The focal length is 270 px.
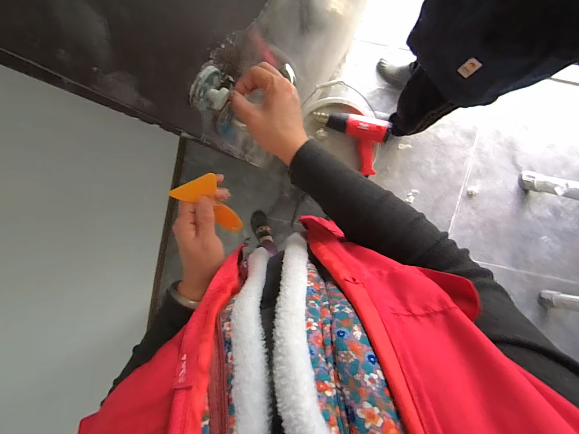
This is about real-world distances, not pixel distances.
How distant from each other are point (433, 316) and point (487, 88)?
587 millimetres

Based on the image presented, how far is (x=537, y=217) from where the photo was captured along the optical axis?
1.495 meters

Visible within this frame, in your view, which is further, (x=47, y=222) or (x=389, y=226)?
(x=47, y=222)

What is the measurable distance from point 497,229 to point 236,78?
5.695 ft

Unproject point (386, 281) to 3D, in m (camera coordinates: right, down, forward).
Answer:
(0.091, 0.061, 0.249)

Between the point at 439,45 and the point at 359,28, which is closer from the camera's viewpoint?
the point at 439,45

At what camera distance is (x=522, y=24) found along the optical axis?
1.149ft

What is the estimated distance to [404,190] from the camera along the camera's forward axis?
62.03 inches

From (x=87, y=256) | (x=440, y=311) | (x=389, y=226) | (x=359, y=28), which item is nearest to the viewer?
(x=440, y=311)

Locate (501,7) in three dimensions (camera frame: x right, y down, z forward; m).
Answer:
(0.299, -0.296, 0.377)

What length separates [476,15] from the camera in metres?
0.470

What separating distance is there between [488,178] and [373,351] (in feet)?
5.802

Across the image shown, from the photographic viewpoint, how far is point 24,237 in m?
0.489

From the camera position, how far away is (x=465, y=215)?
5.105 feet

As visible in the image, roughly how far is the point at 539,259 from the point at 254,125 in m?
1.876

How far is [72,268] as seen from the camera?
60.7 centimetres

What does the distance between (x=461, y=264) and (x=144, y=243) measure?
34.63 inches

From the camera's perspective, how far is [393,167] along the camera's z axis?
1541 mm

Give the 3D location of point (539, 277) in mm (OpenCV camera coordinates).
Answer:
(1389, 338, 1480)

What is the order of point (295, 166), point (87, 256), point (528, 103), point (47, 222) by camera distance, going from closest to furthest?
point (295, 166)
point (47, 222)
point (87, 256)
point (528, 103)

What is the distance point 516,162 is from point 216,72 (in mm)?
1840

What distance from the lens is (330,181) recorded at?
32.8cm

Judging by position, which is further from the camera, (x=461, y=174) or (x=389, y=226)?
(x=461, y=174)
